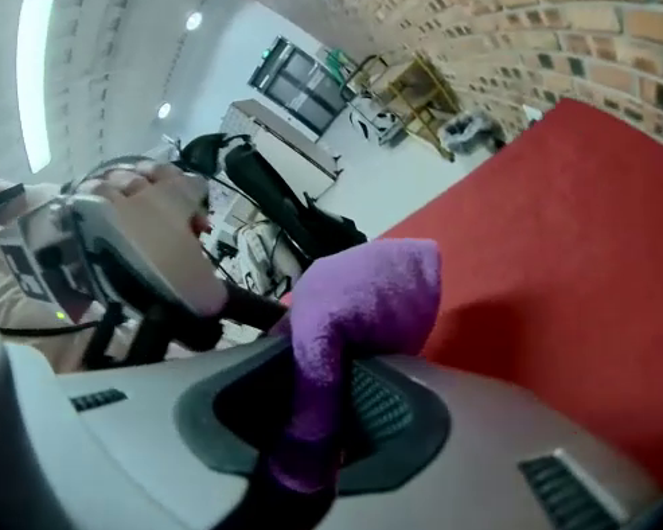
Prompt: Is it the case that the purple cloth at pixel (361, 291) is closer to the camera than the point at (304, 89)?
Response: yes

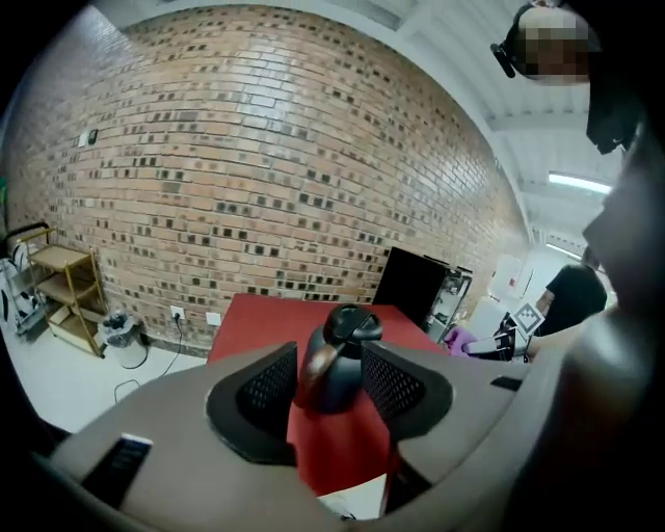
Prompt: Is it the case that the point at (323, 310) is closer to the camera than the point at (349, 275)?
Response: yes

